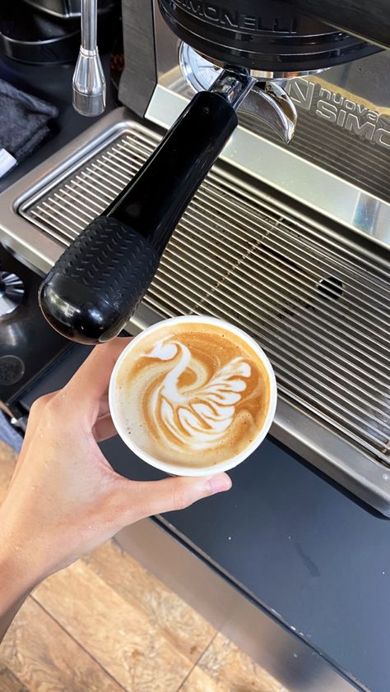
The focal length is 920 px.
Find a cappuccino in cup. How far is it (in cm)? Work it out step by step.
Pixel: (193, 396)
Opposite edges: (109, 396), (276, 394)
Apparent span = √((276 - 109)² + (396 - 394)²) = 167 px
Actual span ≈ 8.5 cm
Distance from the camera = focal length × actual span / apparent span = 920 × 8.5 / 167 = 46.8 cm
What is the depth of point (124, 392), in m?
0.468
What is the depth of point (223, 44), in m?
0.390
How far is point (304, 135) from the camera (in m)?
0.513
